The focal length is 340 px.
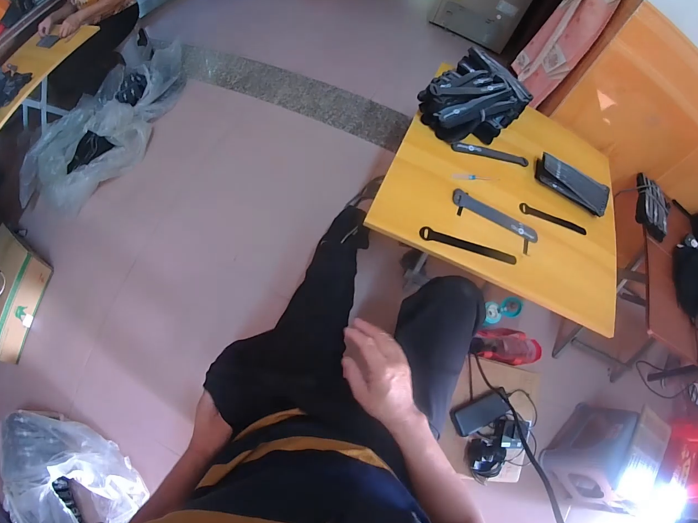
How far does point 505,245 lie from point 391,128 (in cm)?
90.4

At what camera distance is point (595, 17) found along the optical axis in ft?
1.811

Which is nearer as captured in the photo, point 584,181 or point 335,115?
point 584,181

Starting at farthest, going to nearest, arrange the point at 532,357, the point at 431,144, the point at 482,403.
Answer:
the point at 532,357 > the point at 482,403 > the point at 431,144

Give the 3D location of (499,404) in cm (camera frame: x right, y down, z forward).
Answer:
(37.0, 36.2, 74.0)

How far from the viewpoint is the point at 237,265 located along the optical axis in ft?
3.461

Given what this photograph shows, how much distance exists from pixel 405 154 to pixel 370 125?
0.752 meters

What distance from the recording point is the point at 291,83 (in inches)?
53.23

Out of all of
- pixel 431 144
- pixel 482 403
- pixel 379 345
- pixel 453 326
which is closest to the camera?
pixel 379 345

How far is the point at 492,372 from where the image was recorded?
2.479 feet

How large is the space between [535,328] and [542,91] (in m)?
0.821

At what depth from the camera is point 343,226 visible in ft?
2.898

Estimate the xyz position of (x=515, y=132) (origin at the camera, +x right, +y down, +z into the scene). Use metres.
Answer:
(0.416, -0.330, 0.743)

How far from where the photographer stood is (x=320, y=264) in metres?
0.777

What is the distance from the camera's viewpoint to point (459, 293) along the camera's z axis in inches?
21.24

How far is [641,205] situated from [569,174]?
0.278 metres

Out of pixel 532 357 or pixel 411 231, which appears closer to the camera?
pixel 411 231

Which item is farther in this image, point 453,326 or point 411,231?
point 411,231

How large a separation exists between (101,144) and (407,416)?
1.397 m

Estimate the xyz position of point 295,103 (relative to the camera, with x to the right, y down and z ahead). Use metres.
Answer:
(-0.236, -0.663, 1.316)

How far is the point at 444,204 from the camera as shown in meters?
0.622

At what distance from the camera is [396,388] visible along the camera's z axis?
43.3 centimetres

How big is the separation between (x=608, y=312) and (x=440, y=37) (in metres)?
1.856
